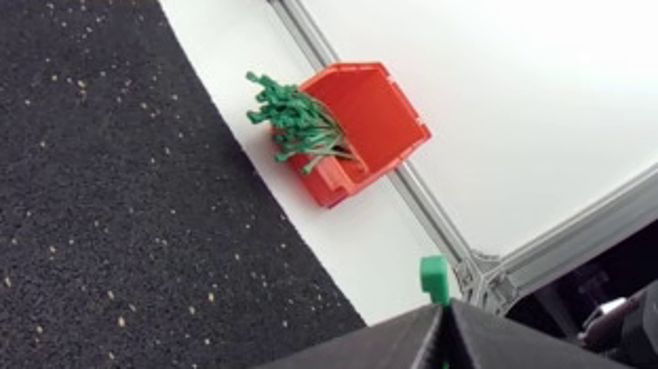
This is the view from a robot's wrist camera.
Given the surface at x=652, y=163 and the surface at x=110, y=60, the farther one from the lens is the surface at x=652, y=163.
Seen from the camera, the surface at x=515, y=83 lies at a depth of 0.758 meters.
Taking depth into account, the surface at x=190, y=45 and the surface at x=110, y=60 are 0.164 meters apart.
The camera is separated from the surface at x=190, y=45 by 0.575 meters.
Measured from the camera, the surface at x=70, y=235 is 0.304 meters away.
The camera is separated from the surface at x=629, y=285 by 1.775 meters.
